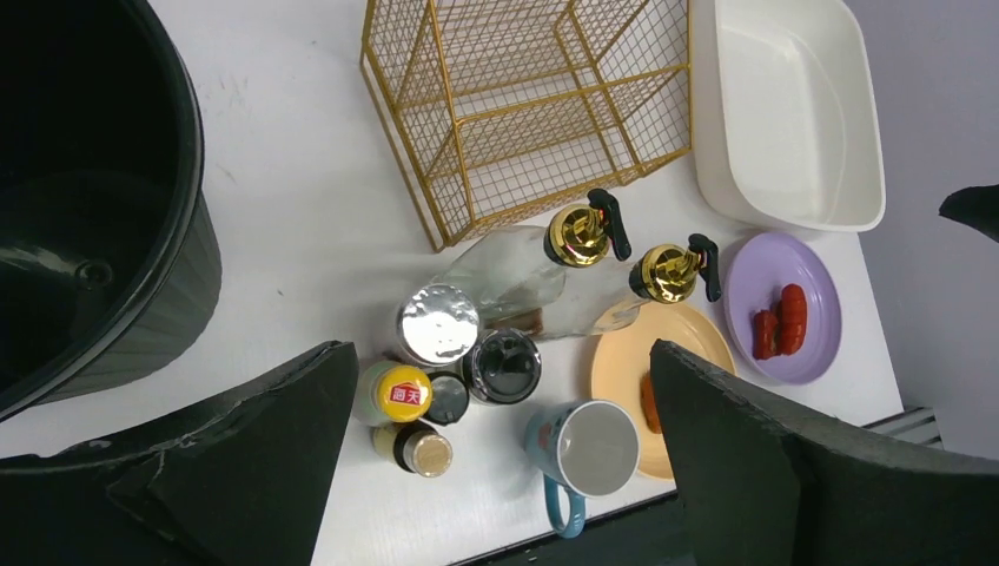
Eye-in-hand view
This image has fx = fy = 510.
Q: If one sentence says the black bin at (x=108, y=247) is not left of centre and another says the black bin at (x=108, y=247) is not right of centre, which sentence is wrong, the second or the first?
A: the first
Q: Would a gripper entering from the right border of the photo reach the black bin at (x=108, y=247) sooner than one entering from the left border?
A: no
Q: Sweeping right in the camera image, does the gripper travel toward or away from the silver-lidded jar at (x=435, y=318)?
A: away from
